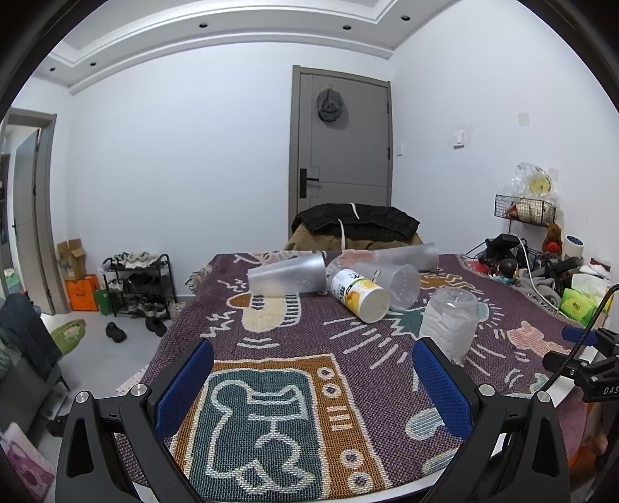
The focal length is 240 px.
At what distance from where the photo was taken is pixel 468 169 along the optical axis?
1031 mm

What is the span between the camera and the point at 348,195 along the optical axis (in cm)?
188.9

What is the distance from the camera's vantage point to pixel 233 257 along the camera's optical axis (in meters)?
0.629

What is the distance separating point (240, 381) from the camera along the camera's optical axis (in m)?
0.244

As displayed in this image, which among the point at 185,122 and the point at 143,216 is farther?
the point at 143,216

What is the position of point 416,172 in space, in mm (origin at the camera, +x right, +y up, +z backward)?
(771, 712, -1542)

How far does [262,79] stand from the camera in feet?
4.763

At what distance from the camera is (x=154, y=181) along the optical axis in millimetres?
1537

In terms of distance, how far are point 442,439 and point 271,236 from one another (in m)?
1.826

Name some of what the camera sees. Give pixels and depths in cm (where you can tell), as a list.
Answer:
- patterned cloth (270, 387): 23.9 cm
- clear plastic cup (449, 324)
- shoe rack (139, 283): 156.6 cm

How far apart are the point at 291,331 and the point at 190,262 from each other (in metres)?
1.748

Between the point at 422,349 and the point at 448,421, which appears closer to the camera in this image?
the point at 448,421

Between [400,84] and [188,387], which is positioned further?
[400,84]

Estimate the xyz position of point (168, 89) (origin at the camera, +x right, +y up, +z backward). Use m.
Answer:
(-1.208, 1.510, -1.295)

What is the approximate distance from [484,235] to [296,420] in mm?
1244

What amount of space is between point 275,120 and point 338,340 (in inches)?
71.35

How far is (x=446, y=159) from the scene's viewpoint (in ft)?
3.919

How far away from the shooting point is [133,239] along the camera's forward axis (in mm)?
1628
